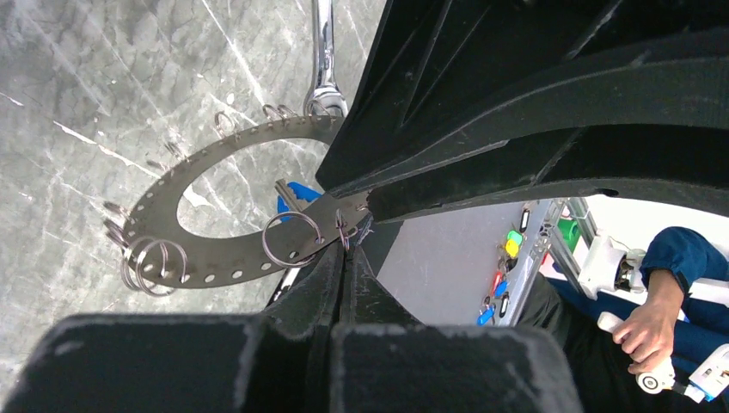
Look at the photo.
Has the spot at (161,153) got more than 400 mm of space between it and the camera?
No
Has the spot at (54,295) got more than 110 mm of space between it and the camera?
Yes
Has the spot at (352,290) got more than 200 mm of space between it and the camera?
No
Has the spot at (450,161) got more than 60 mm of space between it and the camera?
Yes
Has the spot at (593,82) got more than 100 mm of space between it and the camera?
No
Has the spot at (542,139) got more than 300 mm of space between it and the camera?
No
